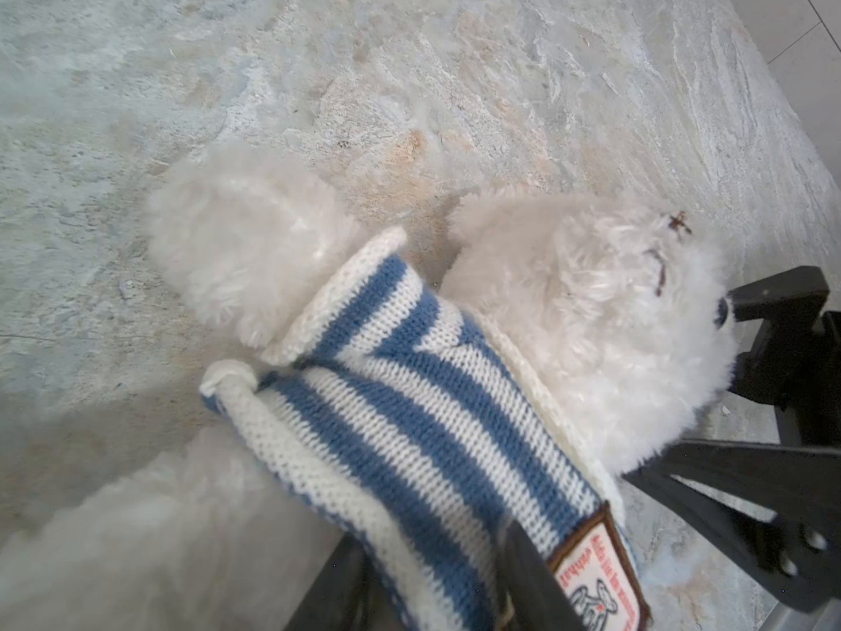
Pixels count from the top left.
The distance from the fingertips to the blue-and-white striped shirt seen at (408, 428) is 0.026 m.
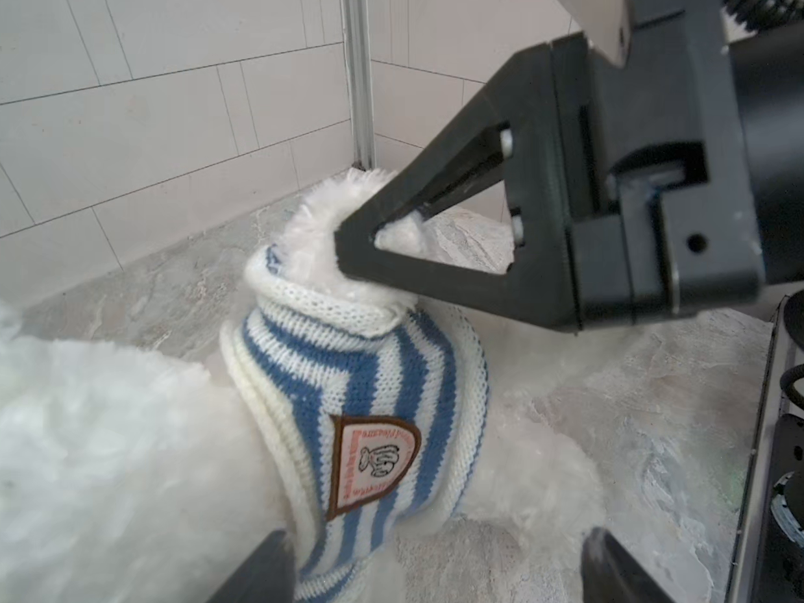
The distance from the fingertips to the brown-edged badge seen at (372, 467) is 0.051 m.
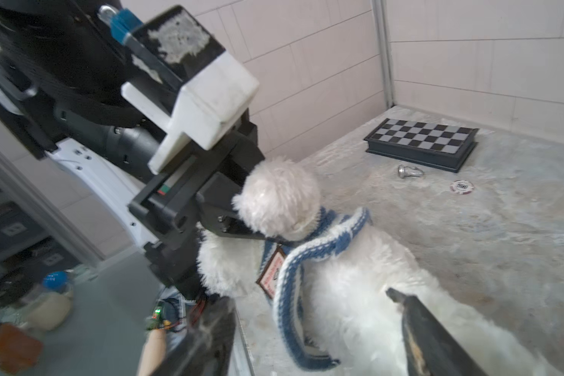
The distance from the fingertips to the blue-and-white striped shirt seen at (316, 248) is 0.049 m.
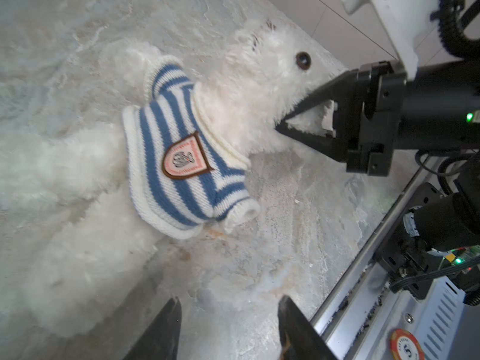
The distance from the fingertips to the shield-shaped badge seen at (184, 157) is 0.106 m.
